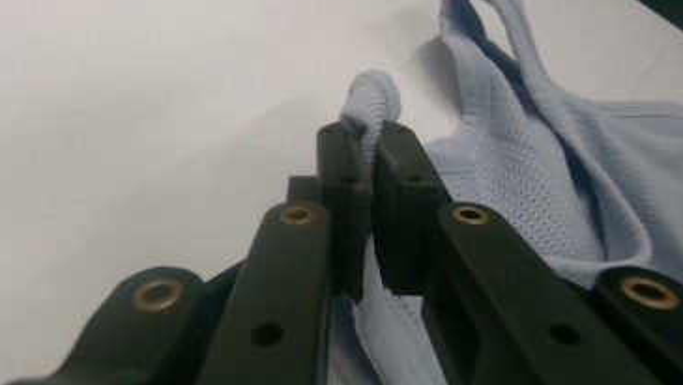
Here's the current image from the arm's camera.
Give a pixel on the fabric, and its distance along the optical axis in millimetres. (536, 157), 181 millimeters
